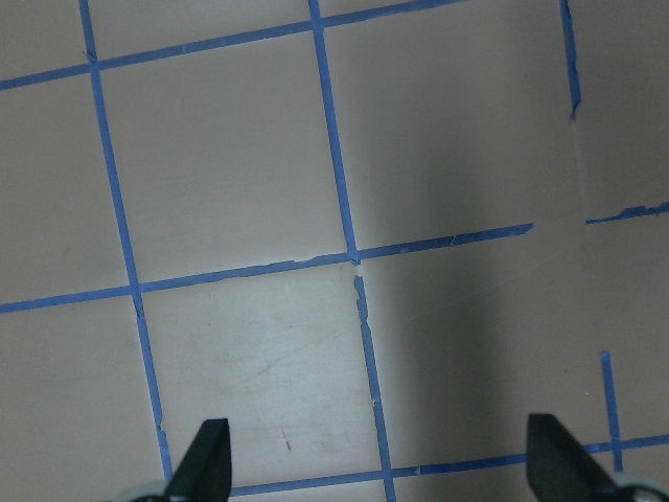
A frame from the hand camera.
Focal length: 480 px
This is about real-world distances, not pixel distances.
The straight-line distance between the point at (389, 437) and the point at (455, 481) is 8cm.
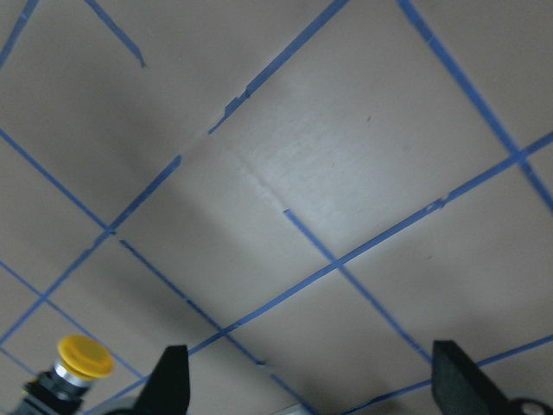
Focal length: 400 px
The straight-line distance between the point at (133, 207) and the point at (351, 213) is 30cm.
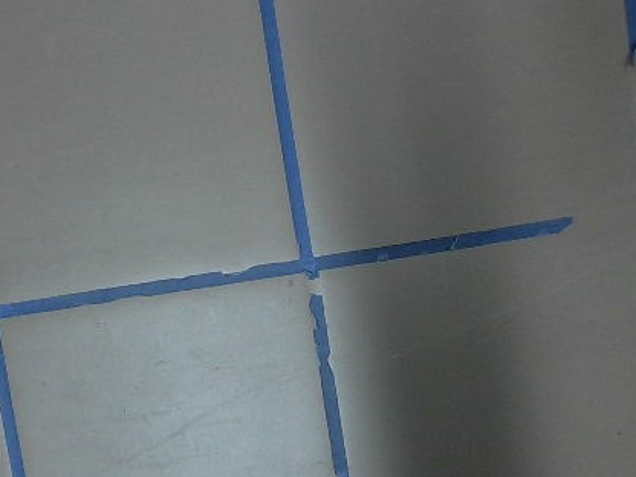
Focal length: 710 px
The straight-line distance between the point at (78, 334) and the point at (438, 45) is 33cm.
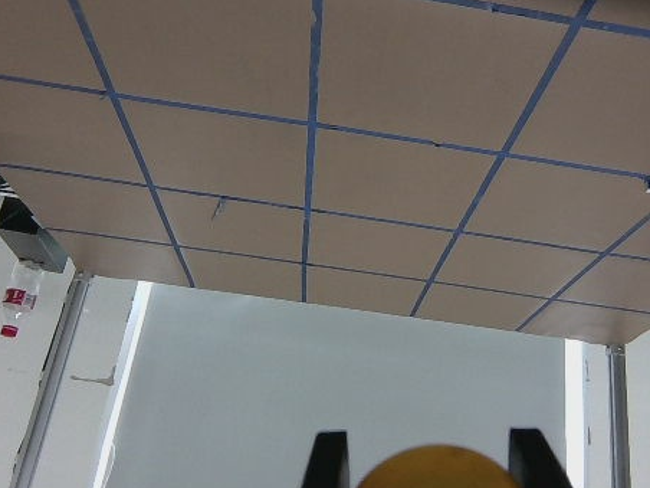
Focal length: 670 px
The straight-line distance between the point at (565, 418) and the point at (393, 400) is 48cm.
